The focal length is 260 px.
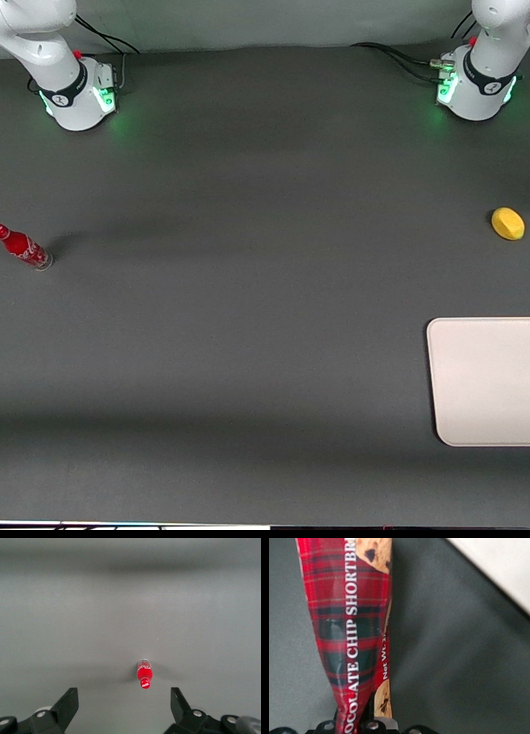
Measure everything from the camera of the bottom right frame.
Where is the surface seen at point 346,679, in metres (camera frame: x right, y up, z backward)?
(-0.019, -0.016, -0.092)

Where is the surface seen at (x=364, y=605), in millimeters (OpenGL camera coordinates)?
(-12, 10, -88)

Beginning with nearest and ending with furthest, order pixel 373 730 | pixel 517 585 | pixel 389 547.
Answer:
pixel 389 547, pixel 373 730, pixel 517 585

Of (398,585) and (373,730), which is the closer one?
(373,730)

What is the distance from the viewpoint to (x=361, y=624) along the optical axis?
0.291 feet

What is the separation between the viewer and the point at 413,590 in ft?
0.624

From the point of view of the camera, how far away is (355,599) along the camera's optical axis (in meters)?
0.086

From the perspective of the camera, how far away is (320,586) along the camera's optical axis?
0.085 meters

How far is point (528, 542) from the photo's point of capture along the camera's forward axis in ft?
0.600

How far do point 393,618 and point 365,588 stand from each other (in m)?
0.107

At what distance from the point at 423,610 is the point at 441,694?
0.064 m

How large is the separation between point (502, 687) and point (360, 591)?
15.0 centimetres

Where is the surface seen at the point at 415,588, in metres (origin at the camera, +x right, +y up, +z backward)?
(0.011, 0.035, -0.190)

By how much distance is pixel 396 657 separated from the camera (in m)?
0.196

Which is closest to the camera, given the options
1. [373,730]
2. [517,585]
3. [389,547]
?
[389,547]

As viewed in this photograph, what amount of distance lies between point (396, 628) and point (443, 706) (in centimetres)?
6.8

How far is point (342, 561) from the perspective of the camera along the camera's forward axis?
0.083 metres

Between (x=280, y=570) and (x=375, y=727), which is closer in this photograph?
(x=375, y=727)

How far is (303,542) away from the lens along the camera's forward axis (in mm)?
84

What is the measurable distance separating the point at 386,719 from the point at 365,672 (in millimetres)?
79

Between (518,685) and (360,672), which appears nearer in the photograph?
(360,672)

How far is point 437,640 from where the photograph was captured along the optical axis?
194 millimetres

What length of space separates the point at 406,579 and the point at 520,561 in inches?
3.09
